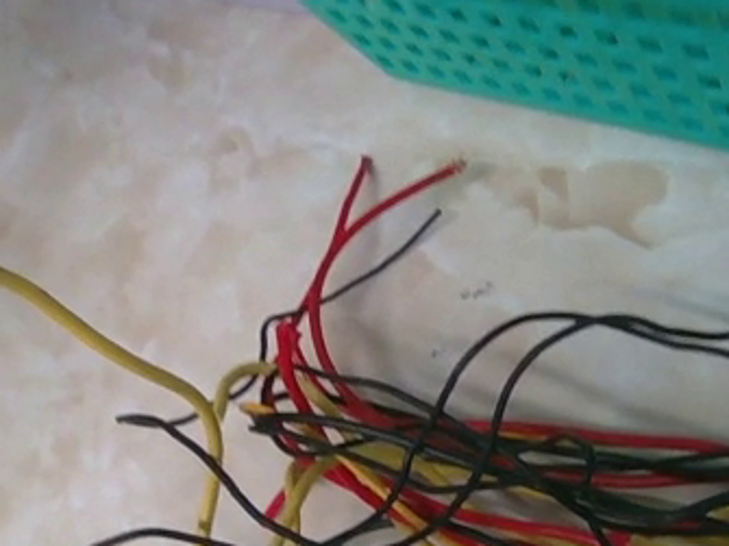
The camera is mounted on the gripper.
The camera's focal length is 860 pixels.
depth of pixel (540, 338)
23.3 cm

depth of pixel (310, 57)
33.9 cm

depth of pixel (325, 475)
22.8 cm

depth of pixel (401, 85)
30.9 cm

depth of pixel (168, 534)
25.1 cm

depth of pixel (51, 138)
38.9 cm

